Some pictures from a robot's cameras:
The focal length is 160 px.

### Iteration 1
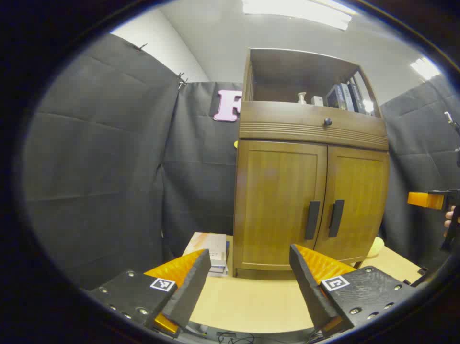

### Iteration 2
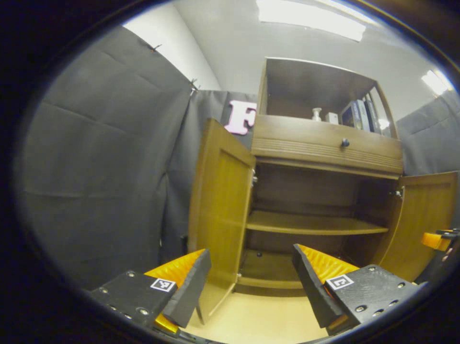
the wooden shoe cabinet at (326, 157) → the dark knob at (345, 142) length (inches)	3
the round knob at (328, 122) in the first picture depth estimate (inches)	12
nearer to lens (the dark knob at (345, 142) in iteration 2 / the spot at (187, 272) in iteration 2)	spot at (187, 272) in iteration 2
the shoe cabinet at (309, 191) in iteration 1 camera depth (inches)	12
